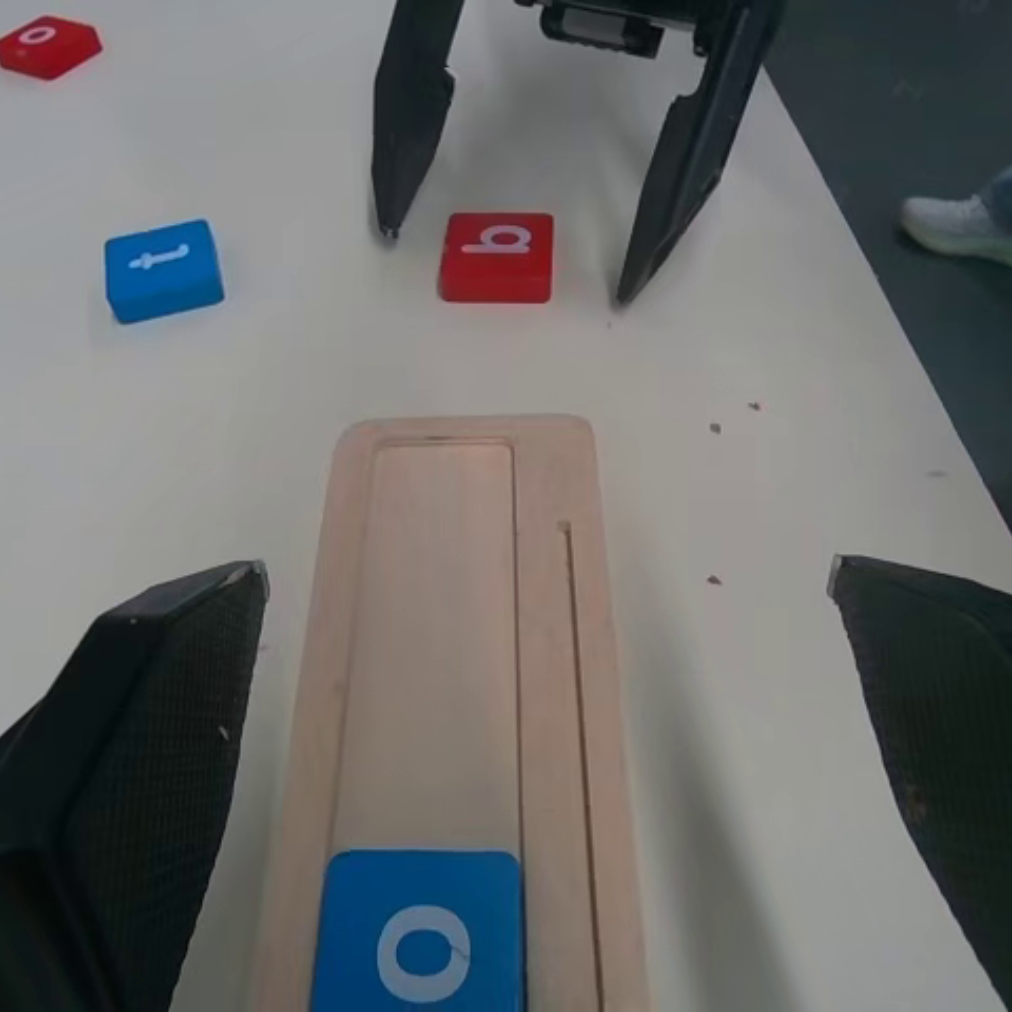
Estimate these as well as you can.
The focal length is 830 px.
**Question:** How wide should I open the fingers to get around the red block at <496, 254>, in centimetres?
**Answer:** approx. 3.0cm

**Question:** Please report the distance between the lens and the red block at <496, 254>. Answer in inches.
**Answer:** approx. 9.1in

